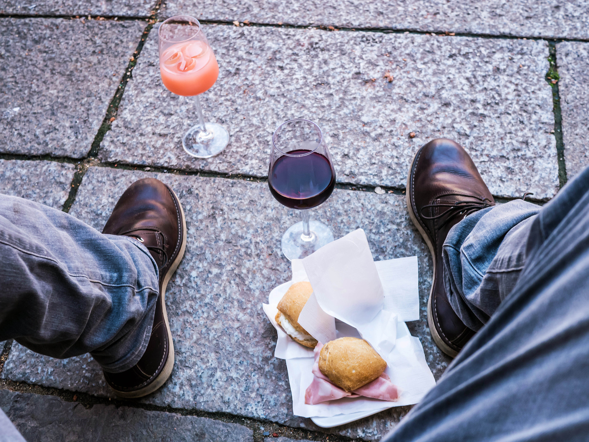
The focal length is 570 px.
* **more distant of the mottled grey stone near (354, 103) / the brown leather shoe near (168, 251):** The mottled grey stone
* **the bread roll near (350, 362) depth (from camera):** 63.9 cm
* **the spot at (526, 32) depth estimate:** 96.5 cm
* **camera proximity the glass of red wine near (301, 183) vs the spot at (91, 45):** The glass of red wine near (301, 183)
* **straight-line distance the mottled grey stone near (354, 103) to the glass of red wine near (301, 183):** 33.4 cm
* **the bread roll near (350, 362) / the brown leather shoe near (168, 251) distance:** 29.4 cm
